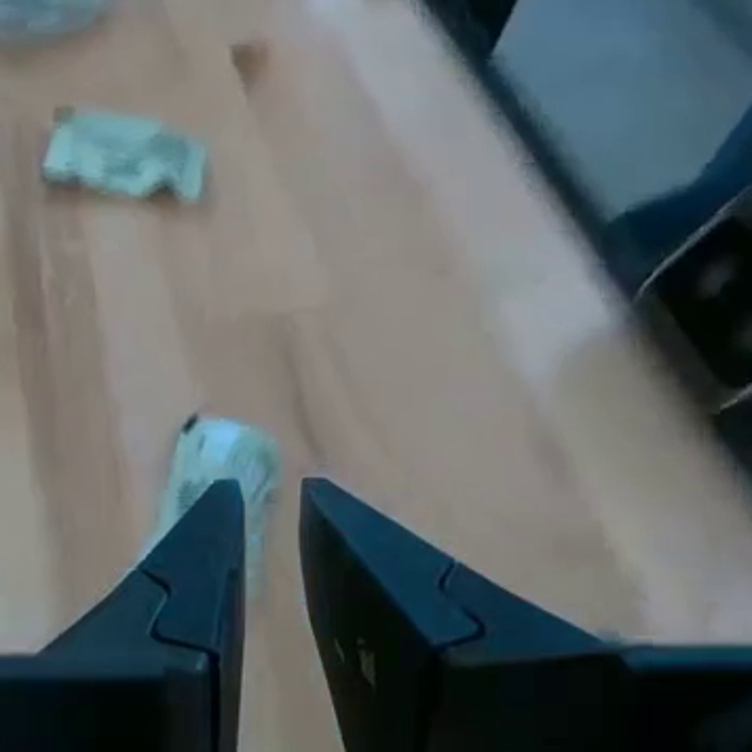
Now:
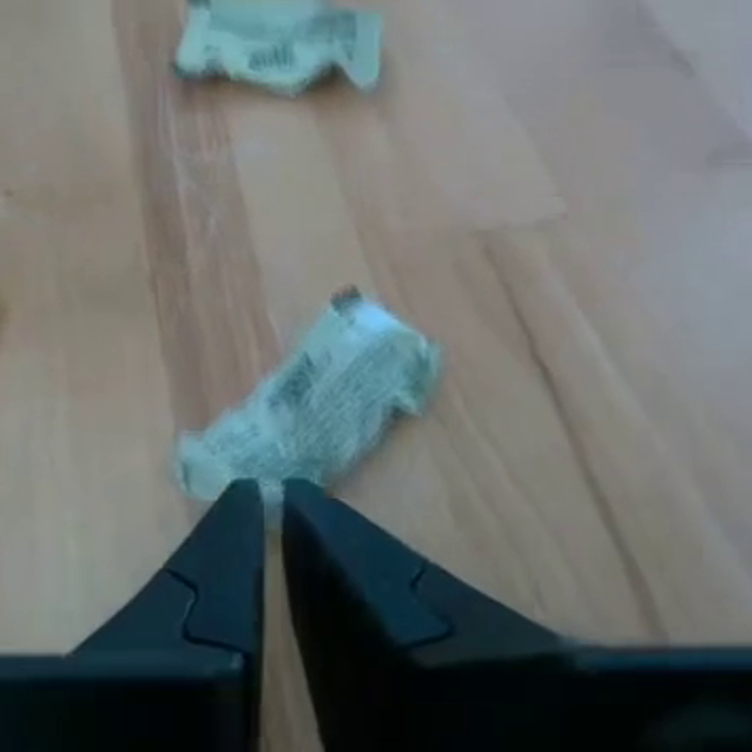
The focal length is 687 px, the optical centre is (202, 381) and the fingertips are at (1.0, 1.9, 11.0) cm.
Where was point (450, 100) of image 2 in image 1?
[254, 214]
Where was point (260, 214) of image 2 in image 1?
[106, 298]
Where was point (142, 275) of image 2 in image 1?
[10, 343]
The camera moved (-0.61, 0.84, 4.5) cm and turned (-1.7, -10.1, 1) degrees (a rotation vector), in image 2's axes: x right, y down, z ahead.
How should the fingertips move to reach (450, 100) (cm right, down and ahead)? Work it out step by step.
Same point in image 1: (254, 214)
Lens distortion: small
With the camera's turn undone = (254, 214) rotated by (1.7, 10.1, -1) degrees = (376, 185)
Parallax in y = 185 - 100 = 85 px
Pixels from centre = 185 - 381 = -196 px
Depth = (focal length · move down - pixels from centre · move ahead) / parallax = (687 · 0.84 - (-196) · 4.5) / 85 = (577.08 - (-882)) / 85 = 1459.08 / 85 = 17.2 cm
Right of the camera = (x - centre x) · depth / focal length = (450 - 202) · 17.2 / 687 = 6.2 cm
Down from the camera = (y - centre y) · depth / focal length = (100 - 381) · 17.2 / 687 = -7.0 cm
From the fingertips = (right, down, depth) - fingertips = (6.2, -7.0, 17.2) - (1.0, 1.9, 11.0) = (5.2, -8.9, 6.2) cm
Would closing now pinch that exact spot? no
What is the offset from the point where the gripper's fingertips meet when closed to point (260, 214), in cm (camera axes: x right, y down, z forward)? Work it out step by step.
Same point in image 1: (106, 298)
Lens distortion: small
With the camera's turn undone = (106, 298) rotated by (1.7, 10.1, -1) degrees = (226, 279)
Parallax in y = 279 - 214 = 65 px
Pixels from centre = 279 - 381 = -102 px
Depth = (focal length · move down - pixels from centre · move ahead) / parallax = (687 · 0.84 - (-102) · 4.5) / 65 = (577.08 - (-459)) / 65 = 1036.08 / 65 = 15.9 cm
Right of the camera = (x - centre x) · depth / focal length = (260 - 202) · 15.9 / 687 = 1.3 cm
Down from the camera = (y - centre y) · depth / focal length = (214 - 381) · 15.9 / 687 = -3.9 cm
From the fingertips = (right, down, depth) - fingertips = (1.3, -3.9, 15.9) - (1.0, 1.9, 11.0) = (0.3, -5.8, 4.9) cm
Would closing now pinch that exact spot? no
